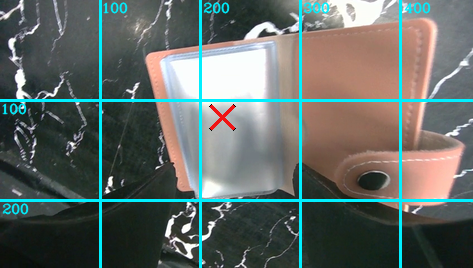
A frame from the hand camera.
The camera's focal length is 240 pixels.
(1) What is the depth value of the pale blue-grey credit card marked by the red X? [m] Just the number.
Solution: 0.155
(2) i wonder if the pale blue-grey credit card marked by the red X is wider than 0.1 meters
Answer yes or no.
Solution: No.
